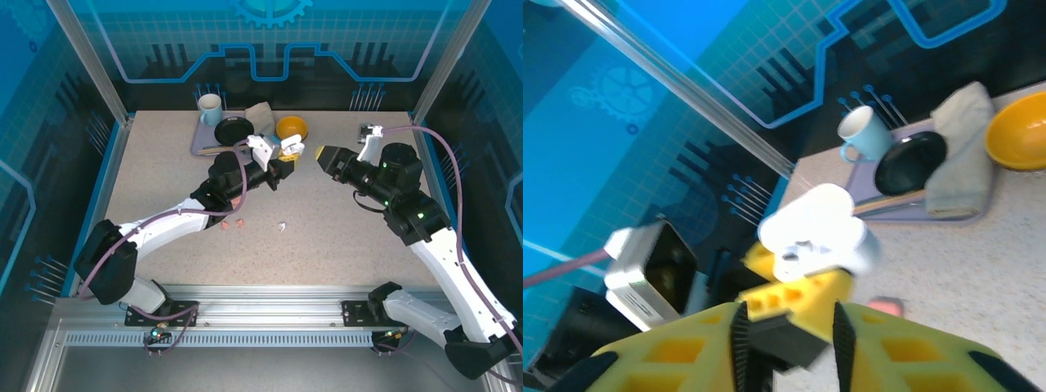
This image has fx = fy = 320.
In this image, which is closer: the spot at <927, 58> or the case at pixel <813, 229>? The case at pixel <813, 229>.
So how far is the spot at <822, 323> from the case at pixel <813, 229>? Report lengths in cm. 5.1 centimeters.
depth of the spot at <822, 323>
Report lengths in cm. 16.6 centimeters.
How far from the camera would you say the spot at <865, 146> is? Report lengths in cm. 66.4 centimeters.
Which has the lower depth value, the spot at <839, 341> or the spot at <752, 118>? The spot at <839, 341>.
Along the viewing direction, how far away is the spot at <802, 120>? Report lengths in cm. 83.1 centimeters.
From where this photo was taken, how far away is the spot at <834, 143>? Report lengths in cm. 86.2 centimeters.
